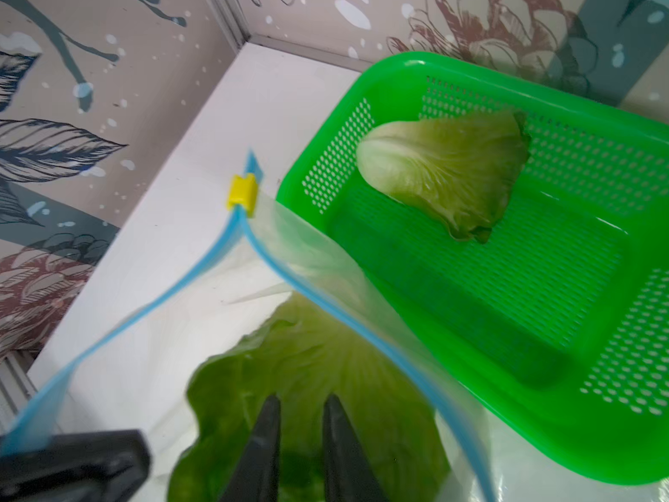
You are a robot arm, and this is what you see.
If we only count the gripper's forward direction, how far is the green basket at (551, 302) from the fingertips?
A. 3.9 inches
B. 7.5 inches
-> B
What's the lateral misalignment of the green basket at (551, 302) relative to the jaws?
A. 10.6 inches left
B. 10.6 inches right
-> B
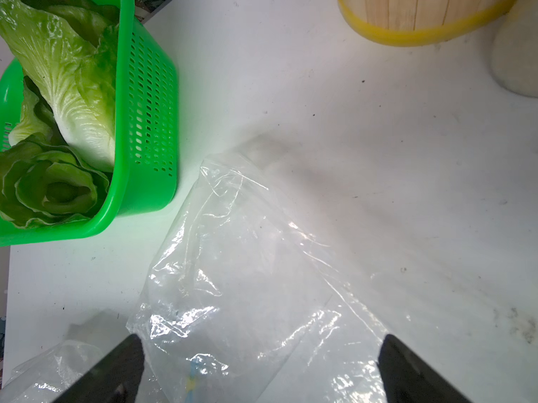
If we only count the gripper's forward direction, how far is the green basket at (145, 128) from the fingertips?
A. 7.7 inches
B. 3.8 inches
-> A
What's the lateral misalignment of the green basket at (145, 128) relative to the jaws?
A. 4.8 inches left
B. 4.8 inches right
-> A
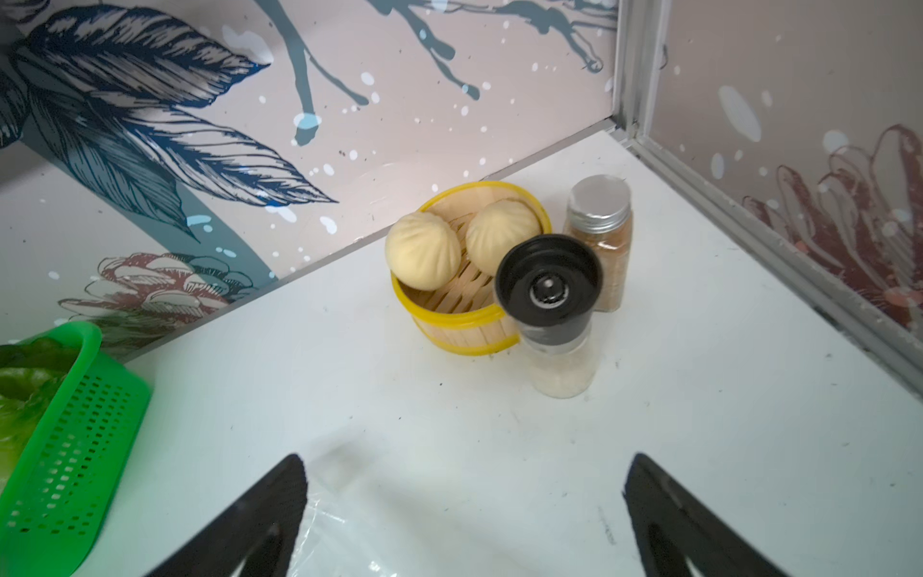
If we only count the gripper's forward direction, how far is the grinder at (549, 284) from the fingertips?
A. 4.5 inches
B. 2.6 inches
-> A
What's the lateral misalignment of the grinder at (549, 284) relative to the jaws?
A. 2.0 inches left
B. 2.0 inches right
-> B
